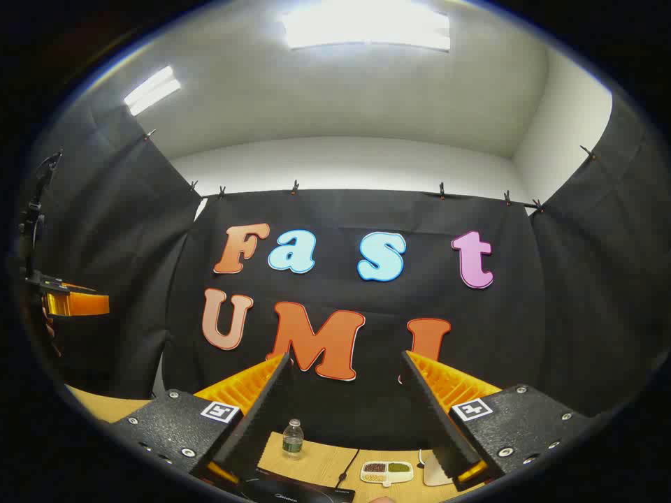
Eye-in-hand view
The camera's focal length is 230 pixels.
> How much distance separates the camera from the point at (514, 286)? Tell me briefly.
I'd estimate 25.6 inches.
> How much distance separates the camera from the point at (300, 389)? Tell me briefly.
I'd estimate 24.1 inches.
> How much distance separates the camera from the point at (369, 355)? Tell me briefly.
I'd estimate 25.1 inches.
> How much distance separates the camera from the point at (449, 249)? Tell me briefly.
I'd estimate 30.3 inches.
